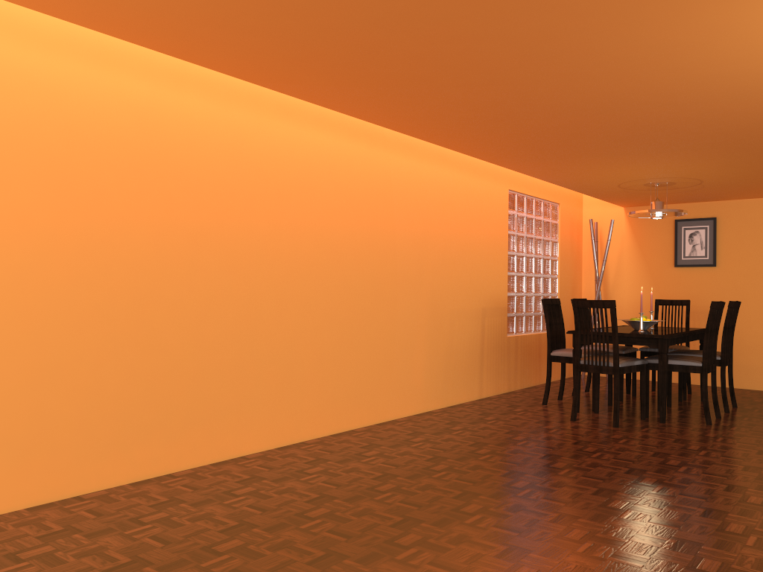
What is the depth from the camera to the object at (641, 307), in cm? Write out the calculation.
Opposite edges: (641, 287), (641, 332)
Actual size across the view: about 32.1 cm
Size in pixels = 332 - 287 = 45 px
Focal length: about 660 px
Depth = focal length * actual size / size in pixels = 660 * 32.1 / 45 = 470.8 cm
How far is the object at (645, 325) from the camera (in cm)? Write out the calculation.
Opposite edges: (622, 320), (657, 324)
Actual size across the view: about 26.4 cm
Size in pixels = sqrt((657 - 622)^2 + (324 - 320)^2) = 35 px
Depth = focal length * actual size / size in pixels = 660 * 26.4 / 35 = 497.8 cm
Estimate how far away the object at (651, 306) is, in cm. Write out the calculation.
Opposite edges: (651, 286), (651, 320)
Actual size across the view: about 26.5 cm
Size in pixels = 320 - 286 = 34 px
Depth = focal length * actual size / size in pixels = 660 * 26.5 / 34 = 514.4 cm
